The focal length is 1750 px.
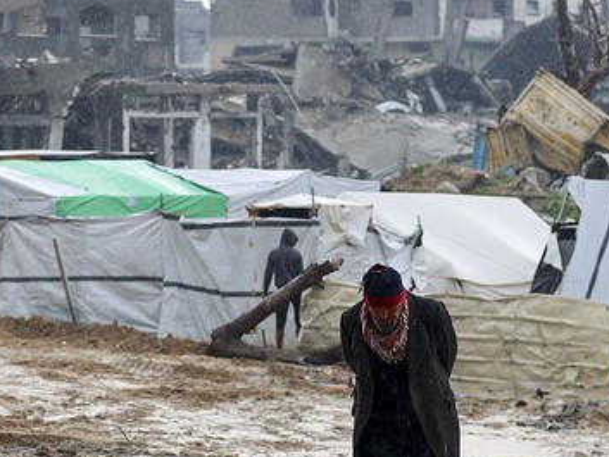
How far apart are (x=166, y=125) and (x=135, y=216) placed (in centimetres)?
2886

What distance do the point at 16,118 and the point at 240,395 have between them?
32410 mm

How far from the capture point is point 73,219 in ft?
75.5

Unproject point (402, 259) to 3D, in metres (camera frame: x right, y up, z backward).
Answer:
(1.18, -0.37, -21.01)

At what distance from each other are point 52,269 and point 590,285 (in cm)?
702

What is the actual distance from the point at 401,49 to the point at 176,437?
61770mm

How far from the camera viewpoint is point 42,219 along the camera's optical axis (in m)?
23.3

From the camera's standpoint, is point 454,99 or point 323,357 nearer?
point 323,357

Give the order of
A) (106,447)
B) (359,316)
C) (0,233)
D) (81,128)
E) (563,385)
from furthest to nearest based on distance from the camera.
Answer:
1. (81,128)
2. (0,233)
3. (563,385)
4. (106,447)
5. (359,316)

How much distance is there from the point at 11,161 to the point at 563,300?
460 inches

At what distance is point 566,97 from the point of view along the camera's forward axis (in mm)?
29334

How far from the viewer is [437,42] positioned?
7370 cm

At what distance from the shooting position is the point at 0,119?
47388 millimetres

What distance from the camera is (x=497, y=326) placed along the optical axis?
714 inches

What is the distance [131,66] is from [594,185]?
169 feet

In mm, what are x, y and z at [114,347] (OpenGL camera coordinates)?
(-2235, -1404, -20728)

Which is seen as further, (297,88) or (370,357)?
(297,88)

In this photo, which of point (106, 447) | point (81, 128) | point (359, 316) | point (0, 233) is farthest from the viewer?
point (81, 128)

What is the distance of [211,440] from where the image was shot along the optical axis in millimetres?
13754

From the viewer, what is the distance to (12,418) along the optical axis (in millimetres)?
14177

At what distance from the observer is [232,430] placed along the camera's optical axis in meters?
14.5

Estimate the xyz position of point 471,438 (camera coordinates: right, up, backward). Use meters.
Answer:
(1.40, -1.76, -14.54)
